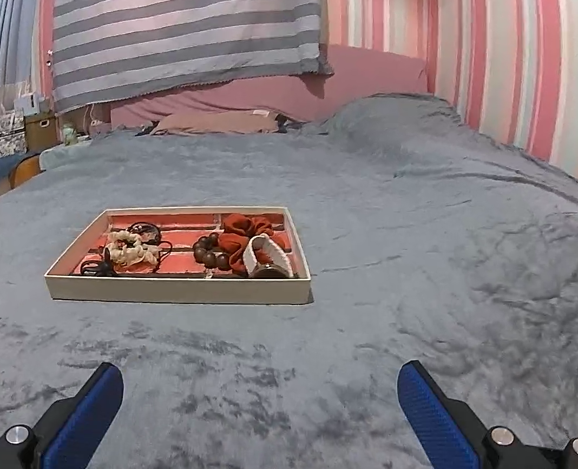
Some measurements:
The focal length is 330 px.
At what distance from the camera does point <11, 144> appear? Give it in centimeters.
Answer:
158 cm
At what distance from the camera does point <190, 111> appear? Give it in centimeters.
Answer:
188 cm
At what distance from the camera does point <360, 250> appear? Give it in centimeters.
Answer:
52 cm
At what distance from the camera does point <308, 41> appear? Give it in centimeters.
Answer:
168 cm
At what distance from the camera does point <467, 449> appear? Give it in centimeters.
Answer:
6 cm
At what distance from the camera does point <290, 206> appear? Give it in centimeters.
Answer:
70 cm
